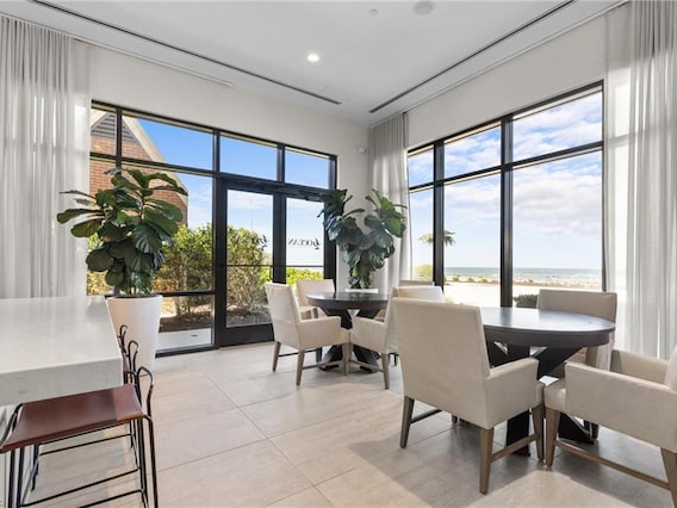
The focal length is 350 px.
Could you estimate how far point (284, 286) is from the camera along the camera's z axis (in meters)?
3.48

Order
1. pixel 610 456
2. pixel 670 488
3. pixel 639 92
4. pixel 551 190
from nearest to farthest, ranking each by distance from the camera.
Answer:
pixel 670 488, pixel 610 456, pixel 639 92, pixel 551 190

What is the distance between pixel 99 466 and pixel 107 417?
1.22 metres

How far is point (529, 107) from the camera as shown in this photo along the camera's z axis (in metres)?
4.13

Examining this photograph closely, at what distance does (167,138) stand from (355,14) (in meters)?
2.80

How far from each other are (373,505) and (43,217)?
13.4 ft

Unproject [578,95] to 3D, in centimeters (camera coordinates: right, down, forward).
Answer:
(256, -168, 373)

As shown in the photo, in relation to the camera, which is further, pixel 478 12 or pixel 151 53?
pixel 151 53

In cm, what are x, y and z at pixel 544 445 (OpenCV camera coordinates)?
(125, 116, 213)

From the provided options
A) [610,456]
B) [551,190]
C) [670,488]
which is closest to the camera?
[670,488]

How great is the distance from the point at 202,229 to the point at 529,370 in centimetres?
423

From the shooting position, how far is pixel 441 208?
5.37 m

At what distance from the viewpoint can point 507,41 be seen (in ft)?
12.4

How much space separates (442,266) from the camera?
5319mm

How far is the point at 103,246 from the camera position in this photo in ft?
11.6

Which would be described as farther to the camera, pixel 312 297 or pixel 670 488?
pixel 312 297

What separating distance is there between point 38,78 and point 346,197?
4.17 metres

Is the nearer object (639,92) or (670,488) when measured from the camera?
(670,488)

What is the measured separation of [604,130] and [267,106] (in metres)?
4.22

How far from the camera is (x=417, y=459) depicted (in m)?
2.14

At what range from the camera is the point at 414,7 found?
3.35 m

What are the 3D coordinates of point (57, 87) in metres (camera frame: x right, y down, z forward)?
(-2.97, -1.76, 3.77)

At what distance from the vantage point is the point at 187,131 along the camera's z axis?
15.7 ft
